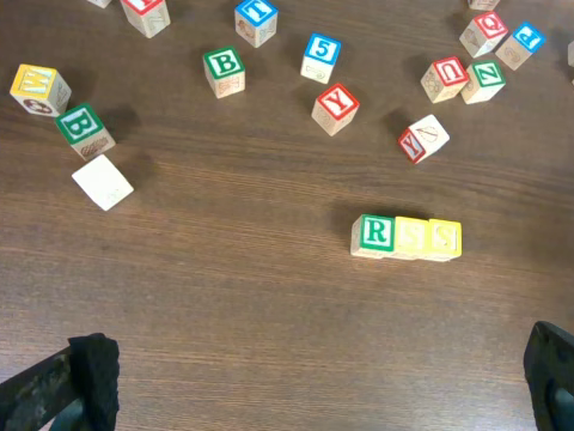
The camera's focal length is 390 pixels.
How much farther forward along the tool axis is the red-and-white cube at 335,109 than the fingertips?

Approx. 29.5 cm.

Compute the distance along the gripper's forward axis from the finger tips to the green-faced cube at 223,65.

About 30.9 cm, forward only.

In the image from the wrist camera, what shift lines the gripper up on the green-faced cube at 223,65?

Just 8.0 cm to the left and 4.0 cm up.

